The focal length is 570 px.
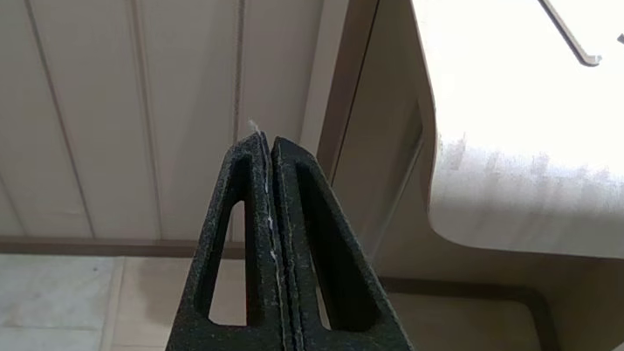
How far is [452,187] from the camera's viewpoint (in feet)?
1.025

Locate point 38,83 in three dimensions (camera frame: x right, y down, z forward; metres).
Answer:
(-0.353, -0.120, 0.691)

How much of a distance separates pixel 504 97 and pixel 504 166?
4.4 centimetres

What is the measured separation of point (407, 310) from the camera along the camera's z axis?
3.470 ft

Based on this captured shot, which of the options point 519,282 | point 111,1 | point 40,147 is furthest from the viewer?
point 519,282

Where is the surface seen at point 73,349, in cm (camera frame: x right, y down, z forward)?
(-39.6, 29.2, 90.0)

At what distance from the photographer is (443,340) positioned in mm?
1024

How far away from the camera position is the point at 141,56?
0.673 meters

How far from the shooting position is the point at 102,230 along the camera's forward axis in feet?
3.269

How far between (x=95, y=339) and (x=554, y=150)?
0.826 m

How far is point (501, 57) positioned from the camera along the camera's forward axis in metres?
0.346

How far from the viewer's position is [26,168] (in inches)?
32.74

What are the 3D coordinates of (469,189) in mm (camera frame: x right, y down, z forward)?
(80, 7, 312)

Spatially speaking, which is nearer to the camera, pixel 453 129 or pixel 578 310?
pixel 453 129

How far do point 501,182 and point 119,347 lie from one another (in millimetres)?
787

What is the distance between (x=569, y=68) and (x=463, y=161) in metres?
0.095

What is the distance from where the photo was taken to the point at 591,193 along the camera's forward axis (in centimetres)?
31.3

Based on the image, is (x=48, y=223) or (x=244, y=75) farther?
(x=48, y=223)

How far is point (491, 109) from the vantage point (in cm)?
32.4

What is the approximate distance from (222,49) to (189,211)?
0.369 metres

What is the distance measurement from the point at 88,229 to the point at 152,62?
1.456 ft

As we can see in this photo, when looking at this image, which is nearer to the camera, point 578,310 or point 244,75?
point 244,75

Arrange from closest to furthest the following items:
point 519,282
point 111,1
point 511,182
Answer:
point 511,182
point 111,1
point 519,282
